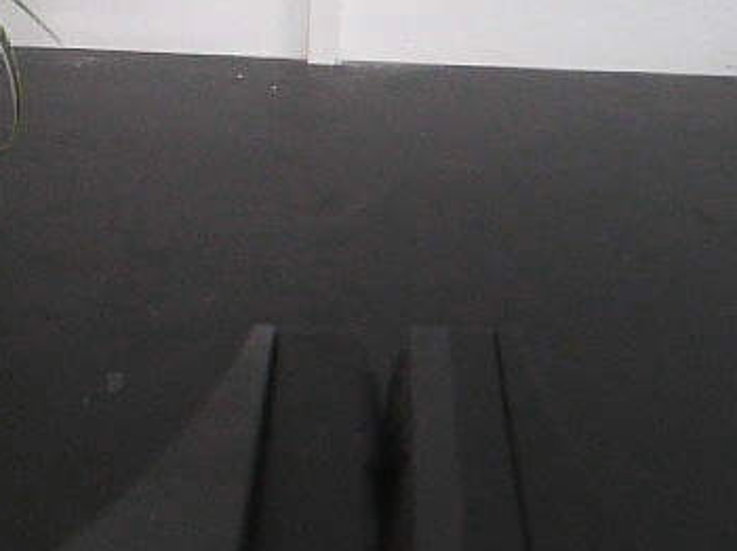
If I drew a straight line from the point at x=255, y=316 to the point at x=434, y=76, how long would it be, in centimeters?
From the point at x=255, y=316 to the point at x=434, y=76 it is 41.3 centimetres.
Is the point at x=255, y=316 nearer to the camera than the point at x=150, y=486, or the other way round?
Of the point at x=150, y=486 and the point at x=255, y=316, the one in front from the camera's view is the point at x=150, y=486.
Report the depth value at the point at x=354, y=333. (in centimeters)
Relative to the camera, the point at x=354, y=333 sits at a depth of 48.5 centimetres.
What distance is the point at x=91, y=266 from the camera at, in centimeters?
The camera is separated from the point at x=91, y=266 by 53.1 centimetres.
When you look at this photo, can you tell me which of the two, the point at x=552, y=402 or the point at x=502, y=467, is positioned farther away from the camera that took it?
Of the point at x=552, y=402 and the point at x=502, y=467, the camera is farther from the point at x=552, y=402.
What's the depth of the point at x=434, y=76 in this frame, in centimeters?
The camera depth at the point at x=434, y=76 is 85.0 centimetres.
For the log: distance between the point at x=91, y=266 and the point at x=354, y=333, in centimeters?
The point at x=354, y=333 lies at a distance from the point at x=91, y=266 of about 14.4 centimetres.
